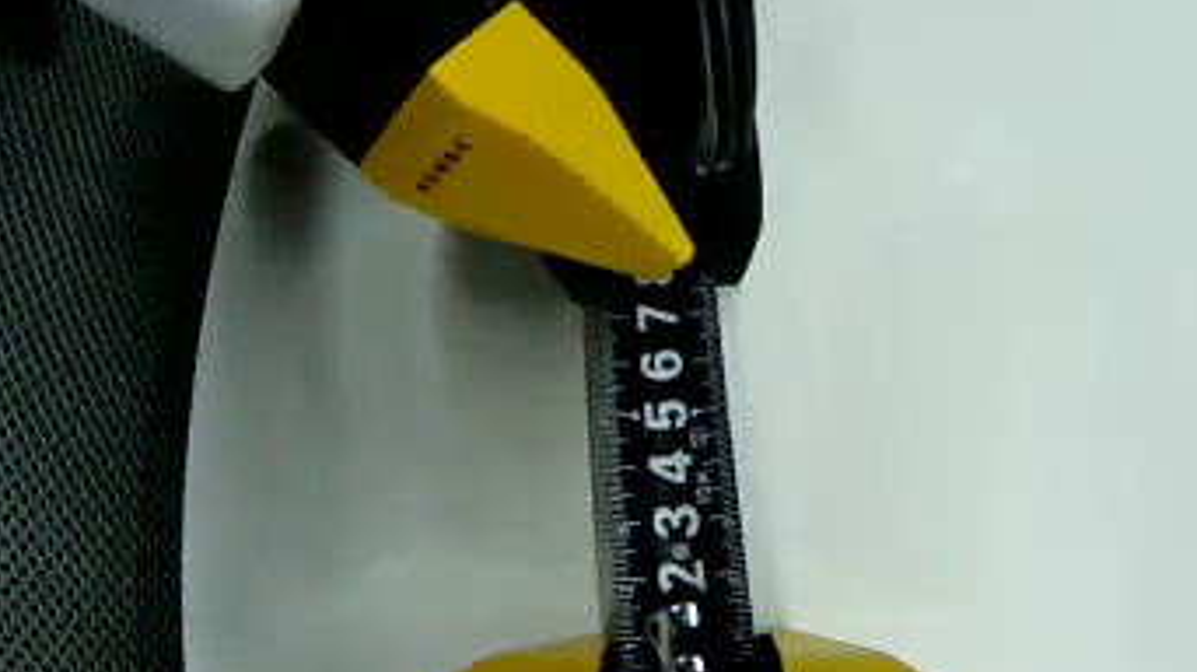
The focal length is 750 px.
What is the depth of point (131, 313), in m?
0.163
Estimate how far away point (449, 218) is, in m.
0.101
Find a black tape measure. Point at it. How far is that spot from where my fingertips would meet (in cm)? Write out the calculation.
Where the fingertips would meet: at (691, 630), depth: about 12.5 cm
Black tape measure: at (666, 498), depth: about 12.3 cm
Ahead = object depth - fingertip depth = 12.3 - 12.5 = -0.2 cm
Right of the fingertips: about -0.4 cm
Down from the fingertips: about -2.6 cm
Distance = sqrt(ahead^2 + right^2 + down^2) = sqrt((-0.2)^2 + (-0.4)^2 + (-2.6)^2) = 2.6 cm
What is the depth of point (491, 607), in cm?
13.2
